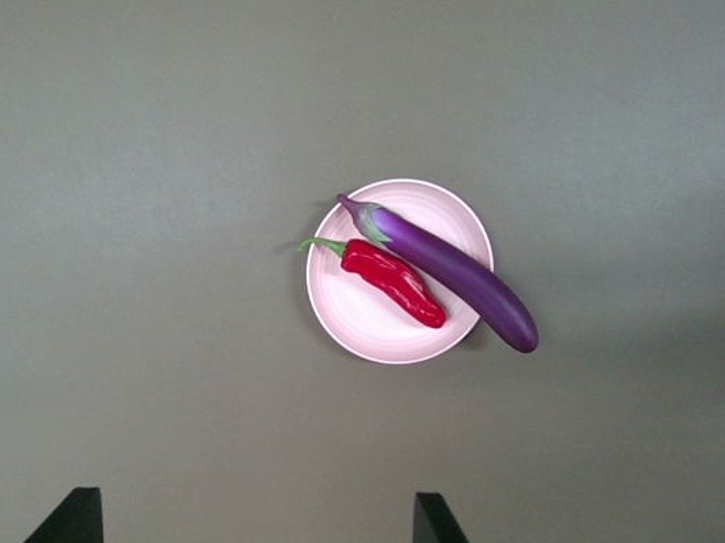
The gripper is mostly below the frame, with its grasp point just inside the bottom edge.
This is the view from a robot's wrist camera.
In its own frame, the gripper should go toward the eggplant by 138 millimetres right and 105 millimetres up.
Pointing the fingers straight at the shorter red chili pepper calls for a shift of 102 millimetres right and 84 millimetres up.
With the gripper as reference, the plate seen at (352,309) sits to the right.
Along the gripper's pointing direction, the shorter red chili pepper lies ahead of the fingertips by 401 millimetres.
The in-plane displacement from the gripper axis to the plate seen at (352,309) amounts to 77 millimetres right and 39 millimetres up.
